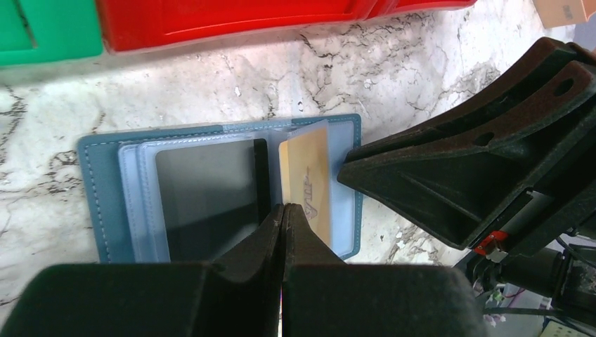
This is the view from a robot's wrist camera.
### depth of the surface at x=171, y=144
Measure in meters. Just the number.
0.127

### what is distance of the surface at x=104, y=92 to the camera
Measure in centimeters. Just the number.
11.7

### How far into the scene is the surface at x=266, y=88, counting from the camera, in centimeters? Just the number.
16.1

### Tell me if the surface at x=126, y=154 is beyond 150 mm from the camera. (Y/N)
N

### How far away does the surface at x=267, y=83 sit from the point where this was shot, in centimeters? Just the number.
16.1

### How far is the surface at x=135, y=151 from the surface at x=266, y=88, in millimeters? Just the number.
72

